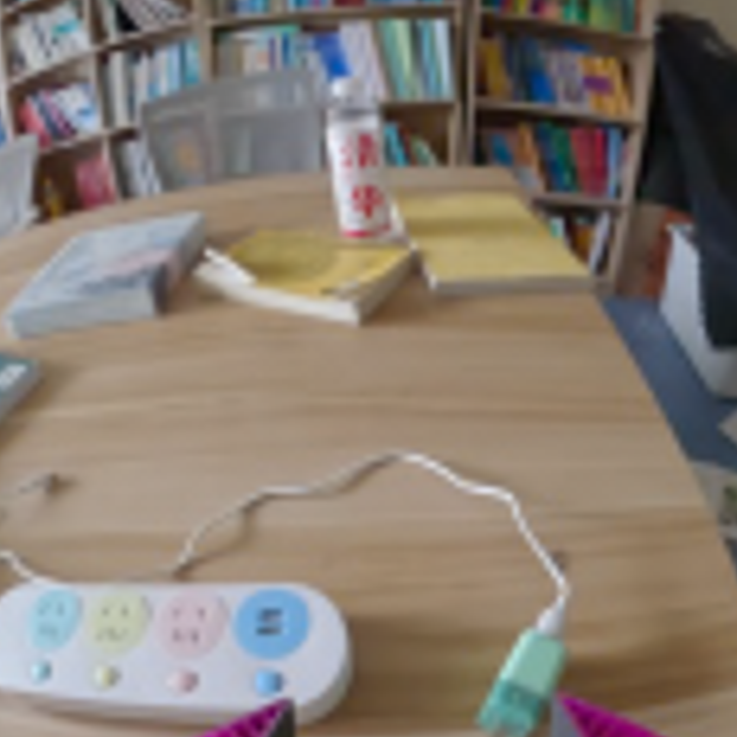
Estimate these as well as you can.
### Tell me if the spot at pixel (419, 528) is farther away than the spot at pixel (227, 112).
no

### Quick check: how far is the spot at pixel (599, 195) from the spot at pixel (189, 573) (mm)? Digits only.
1958

### What depth would a depth sensor at the camera report for the spot at pixel (567, 631) (mm)? Digits only.
275

### The spot at pixel (599, 195): how much farther than the spot at pixel (342, 644) (mm)? Digits only.
1608

### i need the depth for the spot at pixel (189, 573)
Report lengths in mm. Digits only.
323

